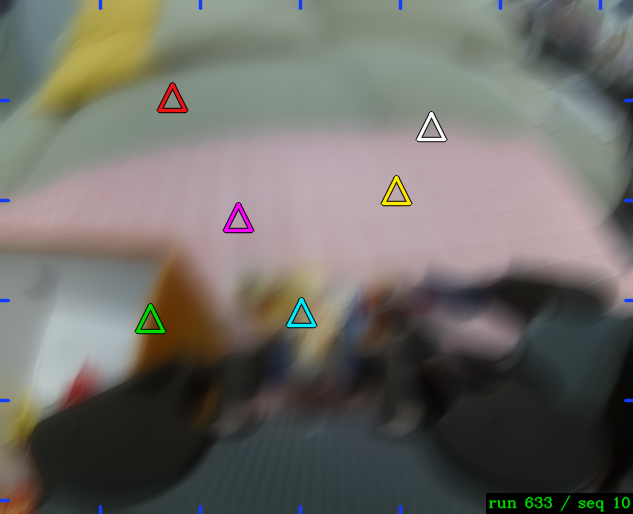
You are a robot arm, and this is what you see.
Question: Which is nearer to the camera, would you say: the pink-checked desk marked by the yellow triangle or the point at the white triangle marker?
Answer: The pink-checked desk marked by the yellow triangle.

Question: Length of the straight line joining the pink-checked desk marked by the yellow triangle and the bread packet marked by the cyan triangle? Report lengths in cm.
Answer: 22.2 cm.

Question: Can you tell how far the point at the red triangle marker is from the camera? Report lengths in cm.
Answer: 44.3 cm.

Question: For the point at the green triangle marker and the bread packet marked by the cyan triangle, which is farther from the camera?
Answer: The bread packet marked by the cyan triangle.

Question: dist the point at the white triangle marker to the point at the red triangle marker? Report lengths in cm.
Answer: 47.2 cm.

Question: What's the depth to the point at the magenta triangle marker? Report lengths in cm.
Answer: 28.4 cm.

